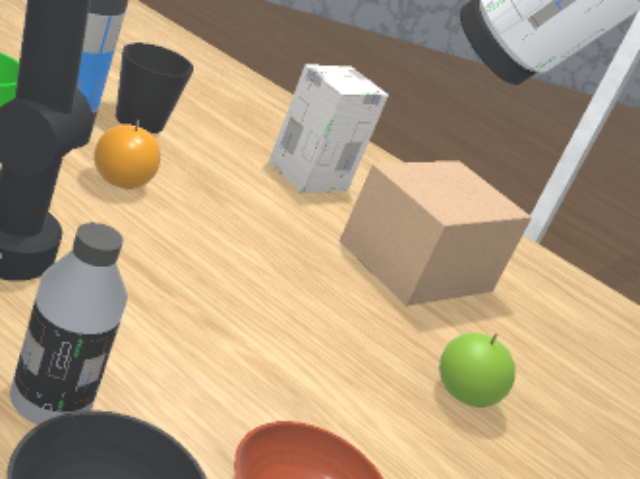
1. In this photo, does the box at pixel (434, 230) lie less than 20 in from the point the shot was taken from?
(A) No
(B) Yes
(A)
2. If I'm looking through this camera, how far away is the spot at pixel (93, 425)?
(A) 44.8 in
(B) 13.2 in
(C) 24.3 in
(C)
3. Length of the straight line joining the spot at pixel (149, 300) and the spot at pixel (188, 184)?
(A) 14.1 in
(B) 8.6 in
(B)
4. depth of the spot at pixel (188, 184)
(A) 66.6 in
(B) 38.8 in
(B)
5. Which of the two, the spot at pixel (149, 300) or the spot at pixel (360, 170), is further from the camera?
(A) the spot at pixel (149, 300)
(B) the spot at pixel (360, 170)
(B)
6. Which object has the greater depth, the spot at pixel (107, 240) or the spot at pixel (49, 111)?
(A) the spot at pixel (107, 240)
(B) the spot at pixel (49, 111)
(B)
